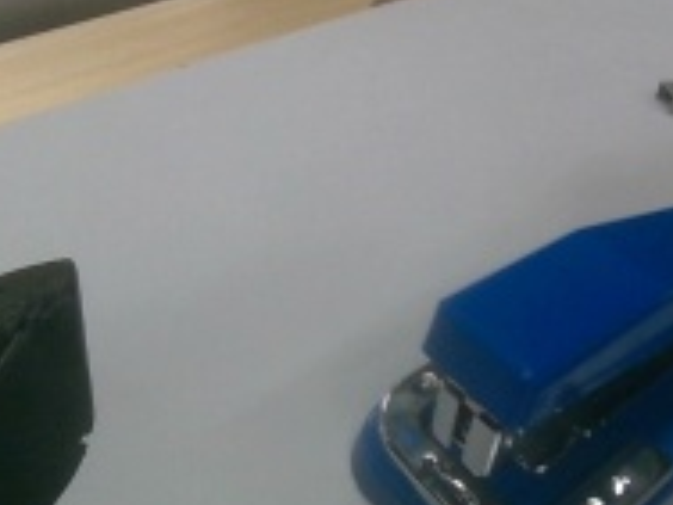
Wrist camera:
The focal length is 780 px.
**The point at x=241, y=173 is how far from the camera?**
roughly 25.6 cm

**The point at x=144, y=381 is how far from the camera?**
roughly 19.2 cm

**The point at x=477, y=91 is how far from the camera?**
roughly 30.5 cm

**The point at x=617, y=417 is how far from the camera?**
roughly 16.5 cm

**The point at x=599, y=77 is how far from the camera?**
roughly 31.7 cm

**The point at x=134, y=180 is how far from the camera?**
roughly 25.1 cm

